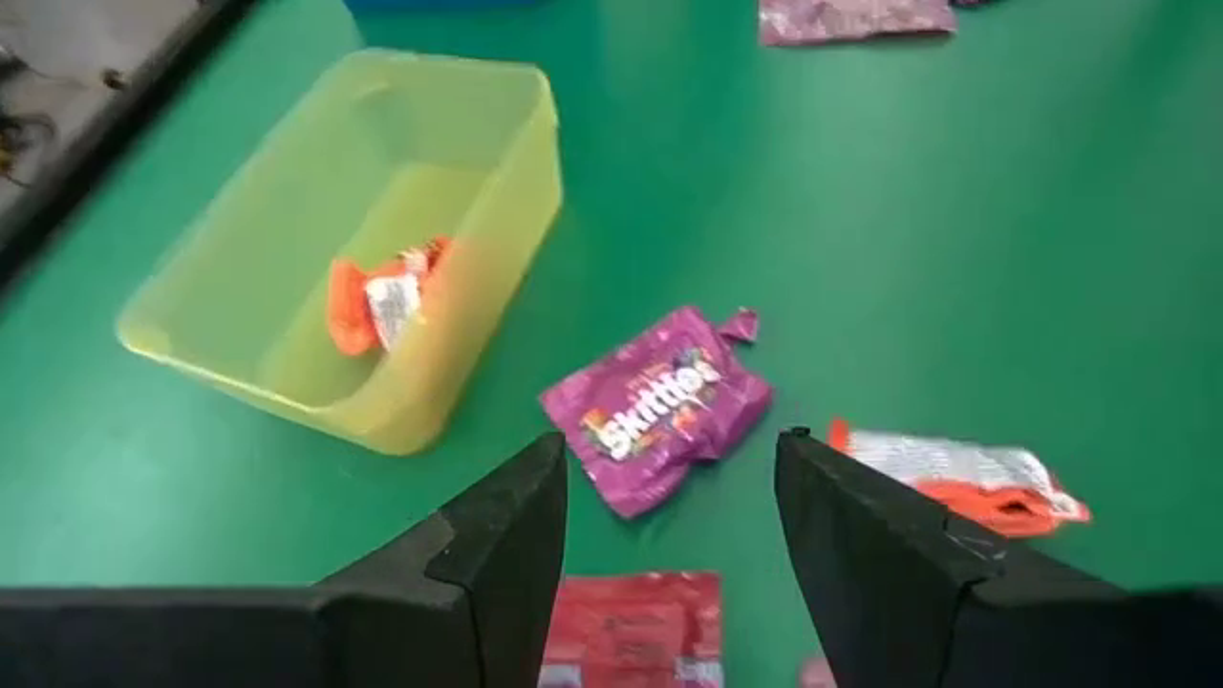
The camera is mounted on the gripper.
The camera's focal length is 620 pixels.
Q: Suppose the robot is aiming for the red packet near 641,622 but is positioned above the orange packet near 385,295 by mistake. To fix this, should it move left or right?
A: right
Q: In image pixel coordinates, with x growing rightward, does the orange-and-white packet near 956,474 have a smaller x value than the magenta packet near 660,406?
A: no
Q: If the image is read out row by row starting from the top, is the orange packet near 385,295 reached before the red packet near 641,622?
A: yes
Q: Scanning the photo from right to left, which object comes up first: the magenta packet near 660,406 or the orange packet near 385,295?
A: the magenta packet
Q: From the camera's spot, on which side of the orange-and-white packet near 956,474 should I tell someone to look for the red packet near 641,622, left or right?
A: left
